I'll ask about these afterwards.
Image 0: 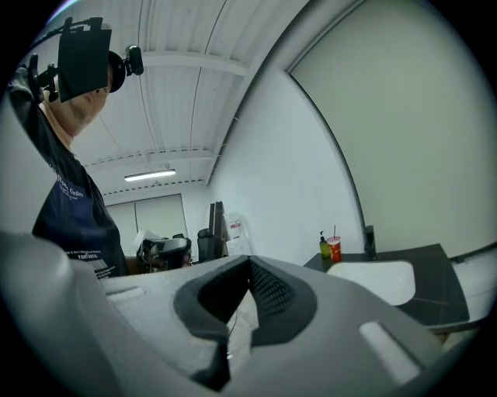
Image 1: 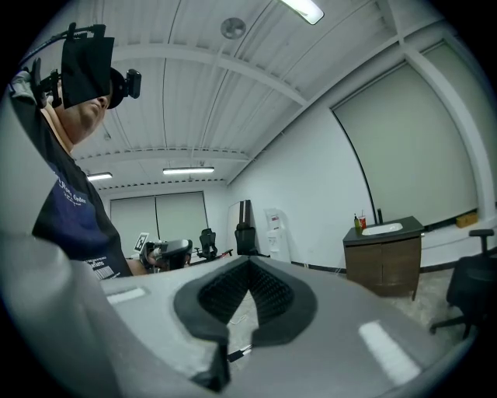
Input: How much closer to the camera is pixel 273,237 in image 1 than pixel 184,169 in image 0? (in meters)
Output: 0.79 m
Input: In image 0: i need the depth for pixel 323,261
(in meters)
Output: 0.62 m
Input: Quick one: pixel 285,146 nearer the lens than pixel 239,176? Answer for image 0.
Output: Yes
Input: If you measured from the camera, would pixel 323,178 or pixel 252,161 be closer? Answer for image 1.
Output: Pixel 323,178
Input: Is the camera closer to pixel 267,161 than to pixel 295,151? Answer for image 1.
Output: No
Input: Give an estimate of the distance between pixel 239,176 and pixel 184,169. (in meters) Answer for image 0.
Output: 2.06 m
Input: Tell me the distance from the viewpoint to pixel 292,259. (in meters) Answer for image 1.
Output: 2.21 m
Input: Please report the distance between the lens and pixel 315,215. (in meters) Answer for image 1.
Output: 1.73 m
